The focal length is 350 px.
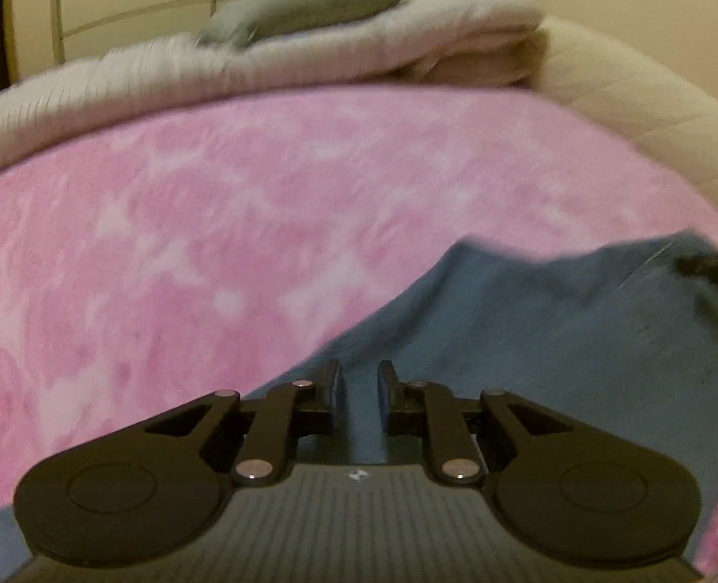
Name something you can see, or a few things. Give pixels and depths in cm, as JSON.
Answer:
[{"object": "pink fleece blanket", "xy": [223, 228], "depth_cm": 27.6}]

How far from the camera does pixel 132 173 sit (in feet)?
1.094

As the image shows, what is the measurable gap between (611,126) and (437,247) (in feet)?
2.715

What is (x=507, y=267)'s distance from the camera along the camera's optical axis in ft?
0.719

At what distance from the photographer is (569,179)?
436 mm

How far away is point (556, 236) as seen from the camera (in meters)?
0.313

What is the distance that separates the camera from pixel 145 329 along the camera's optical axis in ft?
0.628

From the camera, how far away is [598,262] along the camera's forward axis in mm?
227

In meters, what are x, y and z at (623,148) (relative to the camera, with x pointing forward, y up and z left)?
(0.631, 0.348, -0.658)

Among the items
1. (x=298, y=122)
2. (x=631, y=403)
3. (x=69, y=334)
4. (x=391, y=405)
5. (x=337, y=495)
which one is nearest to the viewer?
(x=337, y=495)

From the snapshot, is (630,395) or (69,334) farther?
(69,334)

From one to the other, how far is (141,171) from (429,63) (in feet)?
2.113

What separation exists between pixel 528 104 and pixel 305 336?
2.950 feet

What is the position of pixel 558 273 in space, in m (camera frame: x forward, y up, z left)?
(0.218, 0.012, -0.140)

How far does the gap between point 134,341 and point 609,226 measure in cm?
48.9

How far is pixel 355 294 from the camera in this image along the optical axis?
9.21 inches

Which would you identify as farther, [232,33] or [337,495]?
[232,33]

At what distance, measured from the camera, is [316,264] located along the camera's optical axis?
253 mm
